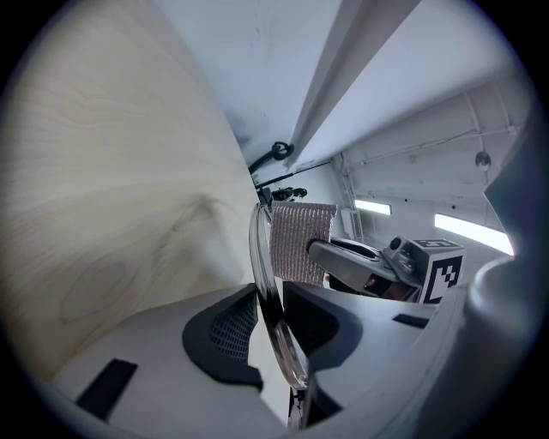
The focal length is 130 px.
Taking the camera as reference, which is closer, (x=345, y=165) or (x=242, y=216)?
(x=242, y=216)

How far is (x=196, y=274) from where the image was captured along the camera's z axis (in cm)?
10.4

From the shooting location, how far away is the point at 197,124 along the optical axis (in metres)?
0.198

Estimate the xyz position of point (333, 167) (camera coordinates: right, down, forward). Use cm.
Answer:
(211.6, -173.3, 413.0)

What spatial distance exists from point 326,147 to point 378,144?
122.9 centimetres

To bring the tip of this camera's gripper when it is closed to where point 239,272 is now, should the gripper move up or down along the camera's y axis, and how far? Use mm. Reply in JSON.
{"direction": "down", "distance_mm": 34}

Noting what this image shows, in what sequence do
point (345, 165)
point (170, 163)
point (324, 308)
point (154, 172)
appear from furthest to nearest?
1. point (345, 165)
2. point (170, 163)
3. point (154, 172)
4. point (324, 308)

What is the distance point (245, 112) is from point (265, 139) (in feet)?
2.157

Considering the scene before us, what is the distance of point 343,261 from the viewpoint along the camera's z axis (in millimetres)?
121

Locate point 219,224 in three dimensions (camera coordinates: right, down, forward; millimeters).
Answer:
(-79, 11, 183)

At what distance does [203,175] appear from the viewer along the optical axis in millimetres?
181

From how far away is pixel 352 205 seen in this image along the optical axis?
12.562 ft

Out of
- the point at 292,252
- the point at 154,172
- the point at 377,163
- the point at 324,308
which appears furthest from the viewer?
the point at 377,163

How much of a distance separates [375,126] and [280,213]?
8.249 feet

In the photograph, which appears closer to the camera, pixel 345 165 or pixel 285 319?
pixel 285 319

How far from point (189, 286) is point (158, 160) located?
119mm

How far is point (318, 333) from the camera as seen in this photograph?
6.1 centimetres

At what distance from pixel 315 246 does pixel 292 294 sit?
0.069 meters

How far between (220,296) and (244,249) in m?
0.173

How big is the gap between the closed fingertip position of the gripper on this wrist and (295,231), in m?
0.063

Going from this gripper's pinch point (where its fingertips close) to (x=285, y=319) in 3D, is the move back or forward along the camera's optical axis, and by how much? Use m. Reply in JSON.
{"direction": "back", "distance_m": 0.020}

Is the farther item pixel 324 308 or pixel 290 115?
pixel 290 115

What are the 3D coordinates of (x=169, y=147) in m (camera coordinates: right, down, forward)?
(-0.117, -0.080, 0.113)

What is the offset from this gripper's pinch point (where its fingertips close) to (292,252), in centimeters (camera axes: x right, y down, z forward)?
(1.8, -0.8, 5.3)

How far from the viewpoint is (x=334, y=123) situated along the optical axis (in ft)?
3.578

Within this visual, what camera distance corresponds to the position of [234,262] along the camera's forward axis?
188 millimetres

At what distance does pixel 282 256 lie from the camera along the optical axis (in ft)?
0.557
